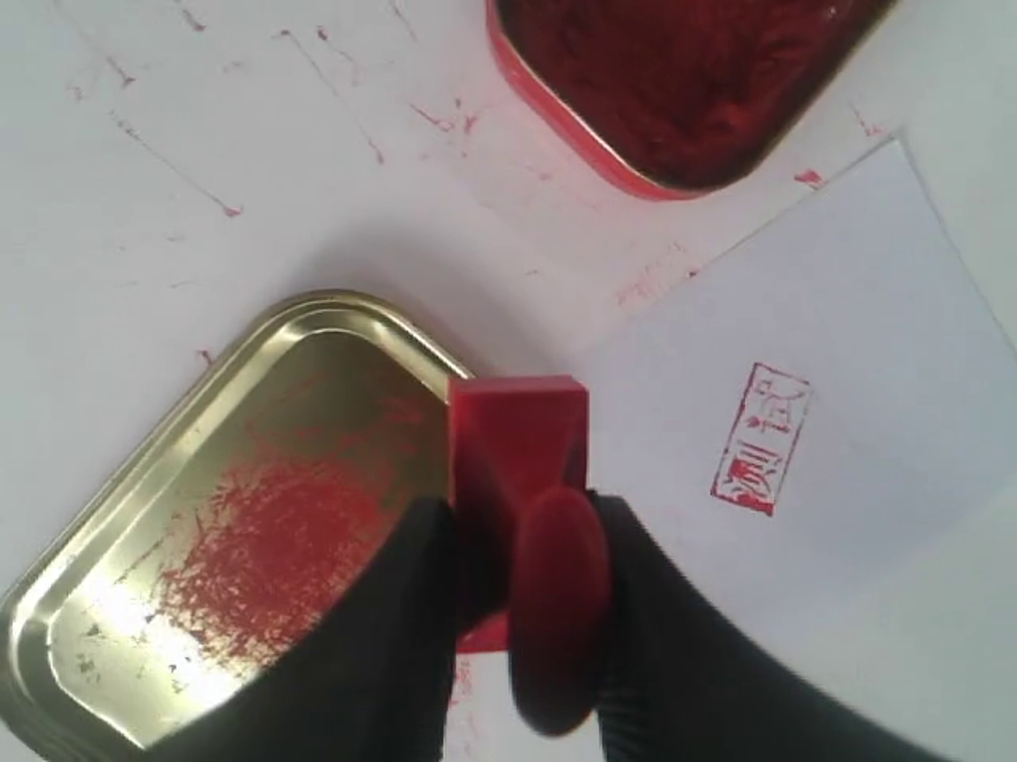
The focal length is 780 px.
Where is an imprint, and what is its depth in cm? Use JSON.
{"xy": [763, 457], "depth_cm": 22.5}
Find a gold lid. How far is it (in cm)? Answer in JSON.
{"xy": [320, 383], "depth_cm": 20.2}
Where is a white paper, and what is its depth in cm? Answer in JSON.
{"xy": [890, 318], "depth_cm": 23.0}
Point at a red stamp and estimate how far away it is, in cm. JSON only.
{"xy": [520, 437], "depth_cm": 11.7}
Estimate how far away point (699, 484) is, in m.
0.222
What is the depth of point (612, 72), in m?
0.202
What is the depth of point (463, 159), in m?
0.207
